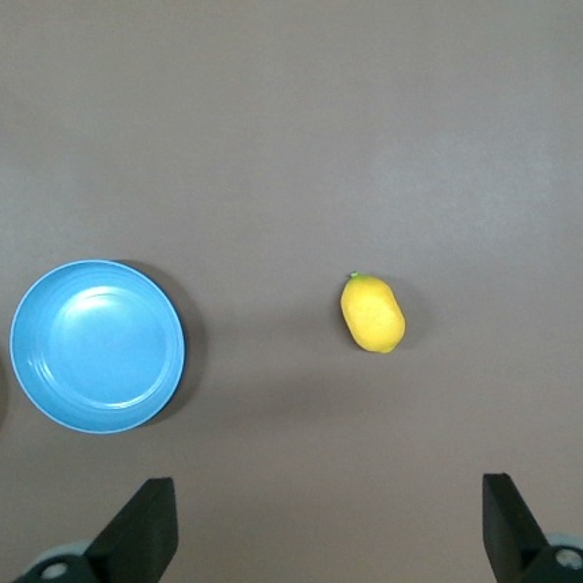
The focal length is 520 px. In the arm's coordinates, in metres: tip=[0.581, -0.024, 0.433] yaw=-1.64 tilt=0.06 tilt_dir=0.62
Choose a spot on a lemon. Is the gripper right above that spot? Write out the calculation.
Lemon: at (369, 304)
Going straight down, the gripper lands at: (365, 325)
Error right in the image ~ 0.004 m
Error up in the image ~ 0.022 m
Image right, in the arm's axes = (cos(yaw), sin(yaw)) = (cos(-1.64), sin(-1.64)) = (-0.069, -0.998)
Image up, in the arm's axes = (-sin(yaw), cos(yaw)) = (0.998, -0.069)
Move = error right * image right + error up * image up = 0.004 * (-0.069, -0.998) + 0.022 * (0.998, -0.069) = (0.022, -0.006) m
New position = tip + move = (0.581, -0.024) + (0.022, -0.006) = (0.603, -0.030) m
Distance to move = sqrt(0.022**2 + (-0.006)**2) = 0.023 m
Lined up (within 0.02 m)? 0.023 >= 0.02, so no
